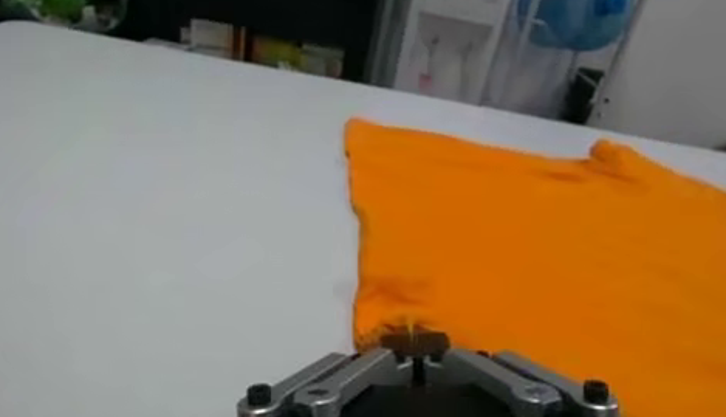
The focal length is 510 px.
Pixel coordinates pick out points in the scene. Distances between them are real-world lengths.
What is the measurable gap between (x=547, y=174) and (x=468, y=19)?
1062 millimetres

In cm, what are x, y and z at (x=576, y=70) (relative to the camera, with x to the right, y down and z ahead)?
(80.9, -51.9, 190.6)

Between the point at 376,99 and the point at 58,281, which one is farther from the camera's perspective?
the point at 376,99

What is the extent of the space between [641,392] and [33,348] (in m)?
0.343

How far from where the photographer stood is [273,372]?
275 millimetres

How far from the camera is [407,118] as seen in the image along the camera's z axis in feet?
2.139

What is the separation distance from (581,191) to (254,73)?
0.431 m

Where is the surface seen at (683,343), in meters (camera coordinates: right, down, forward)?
(0.229, 0.096, 0.352)

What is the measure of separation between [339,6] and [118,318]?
5.536 ft

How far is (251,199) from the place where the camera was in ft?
1.378

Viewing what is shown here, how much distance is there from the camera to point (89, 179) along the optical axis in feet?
1.311

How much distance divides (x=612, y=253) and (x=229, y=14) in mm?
1668

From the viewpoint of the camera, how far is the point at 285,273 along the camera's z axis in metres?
0.347

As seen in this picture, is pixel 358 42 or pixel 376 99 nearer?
pixel 376 99

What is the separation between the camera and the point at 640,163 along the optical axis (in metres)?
0.639

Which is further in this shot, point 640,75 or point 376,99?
point 640,75

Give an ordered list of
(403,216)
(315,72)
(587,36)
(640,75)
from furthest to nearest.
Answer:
(640,75)
(315,72)
(587,36)
(403,216)

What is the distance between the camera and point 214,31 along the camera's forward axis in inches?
67.63

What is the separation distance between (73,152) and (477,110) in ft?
1.688

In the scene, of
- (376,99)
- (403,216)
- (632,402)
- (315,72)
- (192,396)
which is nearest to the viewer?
(192,396)

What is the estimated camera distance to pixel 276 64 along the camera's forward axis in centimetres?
178.1

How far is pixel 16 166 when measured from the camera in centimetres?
39.5

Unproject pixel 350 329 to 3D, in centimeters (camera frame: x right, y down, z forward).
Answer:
(-0.7, 7.5, 31.5)
